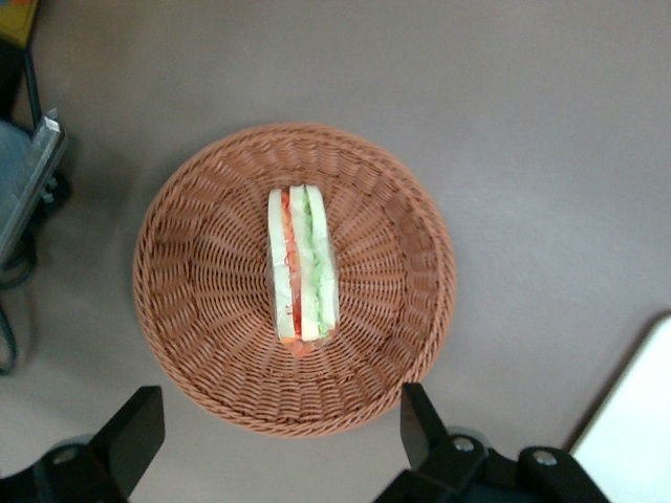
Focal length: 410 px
(1) Find the basket. Give the pixel, then the depth in centimetres.
Solution: (200,284), 41.1 cm
(2) What distance is there between the spot at (417,281) and the spot at (376,31)?
Solution: 24.2 cm or so.
(3) If I'm looking through this camera, how far away is the spot at (198,223)?
Solution: Around 39.4 cm.
